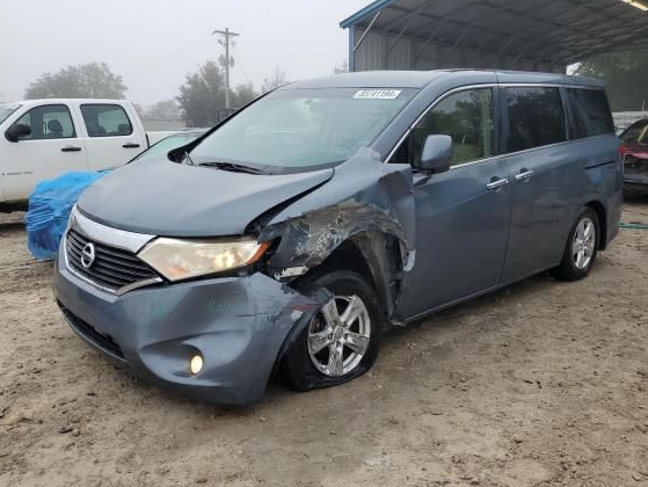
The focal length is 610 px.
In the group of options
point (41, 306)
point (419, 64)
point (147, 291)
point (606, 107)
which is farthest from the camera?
point (419, 64)

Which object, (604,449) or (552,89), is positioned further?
(552,89)

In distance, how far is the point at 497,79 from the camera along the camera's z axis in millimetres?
4584

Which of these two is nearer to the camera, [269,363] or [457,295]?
[269,363]

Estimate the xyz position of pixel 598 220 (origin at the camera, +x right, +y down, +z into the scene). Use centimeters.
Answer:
(261, -21, 581)

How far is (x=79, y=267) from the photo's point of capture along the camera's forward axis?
3347 millimetres

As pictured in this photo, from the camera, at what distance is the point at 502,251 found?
14.6 feet

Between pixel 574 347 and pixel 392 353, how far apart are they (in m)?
1.27

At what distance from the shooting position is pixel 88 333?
11.0 ft

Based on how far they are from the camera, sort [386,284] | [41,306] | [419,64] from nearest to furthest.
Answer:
1. [386,284]
2. [41,306]
3. [419,64]

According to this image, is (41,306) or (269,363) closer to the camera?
(269,363)

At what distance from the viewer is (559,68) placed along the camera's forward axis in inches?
1082

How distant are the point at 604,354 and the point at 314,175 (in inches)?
92.1

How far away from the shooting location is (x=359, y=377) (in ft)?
11.8

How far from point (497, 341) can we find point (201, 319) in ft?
7.56

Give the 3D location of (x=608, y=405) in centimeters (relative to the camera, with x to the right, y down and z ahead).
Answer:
(157, 89, 336)

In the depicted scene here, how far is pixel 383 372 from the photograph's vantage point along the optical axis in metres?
3.74

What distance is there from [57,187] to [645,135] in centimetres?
974

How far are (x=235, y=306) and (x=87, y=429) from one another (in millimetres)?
1017

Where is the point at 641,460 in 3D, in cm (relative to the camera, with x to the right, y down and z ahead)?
(148, 101, 283)

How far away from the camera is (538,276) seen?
5890mm

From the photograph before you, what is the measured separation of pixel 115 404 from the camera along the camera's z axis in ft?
10.9

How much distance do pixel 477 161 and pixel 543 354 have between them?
1.37 metres
